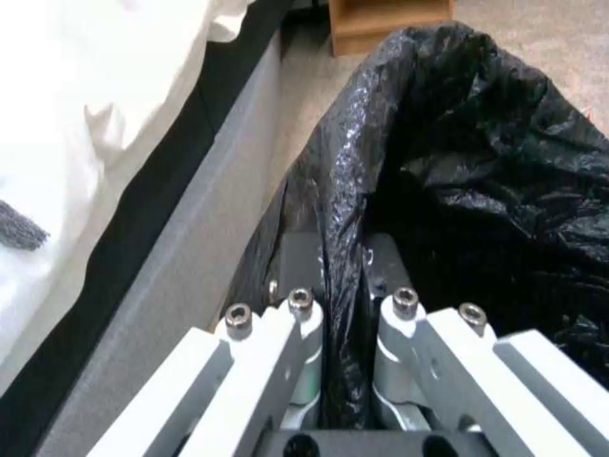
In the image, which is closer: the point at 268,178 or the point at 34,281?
the point at 34,281

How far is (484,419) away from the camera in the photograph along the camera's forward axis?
0.062m

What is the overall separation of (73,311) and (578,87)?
110.2cm

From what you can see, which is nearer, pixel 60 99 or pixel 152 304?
pixel 60 99

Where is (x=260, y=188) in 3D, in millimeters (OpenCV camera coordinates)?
(-101, -69, 732)

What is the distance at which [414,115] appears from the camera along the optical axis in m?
0.154

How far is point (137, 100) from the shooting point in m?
0.340

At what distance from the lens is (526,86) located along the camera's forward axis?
15.7 cm

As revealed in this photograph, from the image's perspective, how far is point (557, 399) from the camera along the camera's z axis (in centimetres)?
6.6

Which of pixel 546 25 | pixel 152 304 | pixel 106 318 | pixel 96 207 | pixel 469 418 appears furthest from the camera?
pixel 546 25

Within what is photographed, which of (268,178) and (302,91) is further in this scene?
(302,91)

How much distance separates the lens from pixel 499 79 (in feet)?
0.507

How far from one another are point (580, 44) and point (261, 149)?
3.101 ft

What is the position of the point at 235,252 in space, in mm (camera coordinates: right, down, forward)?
(-138, 38, 633)

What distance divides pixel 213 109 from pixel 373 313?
0.558 metres

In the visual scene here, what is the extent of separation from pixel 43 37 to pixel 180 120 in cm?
24.8

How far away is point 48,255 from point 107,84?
0.136 m

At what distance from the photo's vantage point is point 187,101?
501 millimetres

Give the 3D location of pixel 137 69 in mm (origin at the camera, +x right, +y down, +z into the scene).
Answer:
(-179, -128, 333)

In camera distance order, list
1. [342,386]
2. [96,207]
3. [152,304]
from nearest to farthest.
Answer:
[342,386], [96,207], [152,304]

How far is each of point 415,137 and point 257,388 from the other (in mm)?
133

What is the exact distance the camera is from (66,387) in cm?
34.1

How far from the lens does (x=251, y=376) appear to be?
6.9 centimetres
